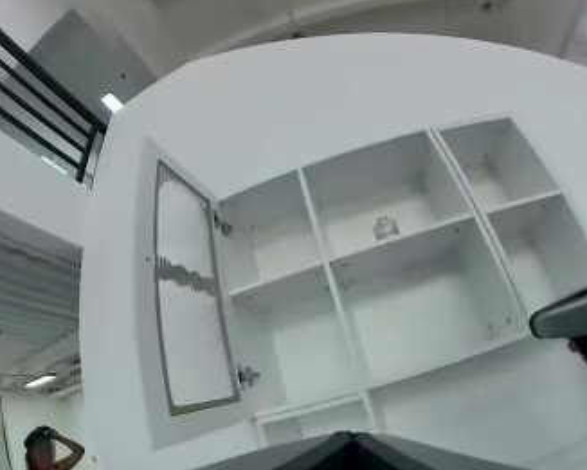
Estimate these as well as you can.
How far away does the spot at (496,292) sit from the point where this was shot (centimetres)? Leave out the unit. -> 54.9
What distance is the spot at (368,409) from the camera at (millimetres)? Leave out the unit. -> 475
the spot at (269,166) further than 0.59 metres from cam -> Yes
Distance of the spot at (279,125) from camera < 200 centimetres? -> Yes
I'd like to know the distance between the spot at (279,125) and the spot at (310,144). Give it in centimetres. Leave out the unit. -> 22.1
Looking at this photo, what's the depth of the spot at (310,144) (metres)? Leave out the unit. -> 1.180
